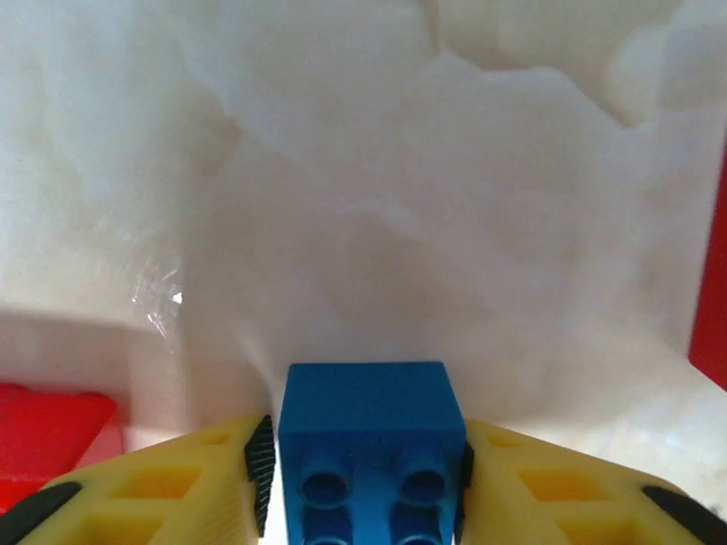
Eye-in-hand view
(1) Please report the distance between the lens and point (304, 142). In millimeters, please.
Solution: 74 millimeters.
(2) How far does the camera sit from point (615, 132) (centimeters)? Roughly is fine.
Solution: 7 centimeters.
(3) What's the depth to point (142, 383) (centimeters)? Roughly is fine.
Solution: 9 centimeters.
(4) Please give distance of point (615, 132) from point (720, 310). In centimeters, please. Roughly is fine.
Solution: 4 centimeters.
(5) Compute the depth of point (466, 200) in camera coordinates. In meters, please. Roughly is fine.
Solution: 0.08 meters.
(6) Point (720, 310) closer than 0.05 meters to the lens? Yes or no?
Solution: No.
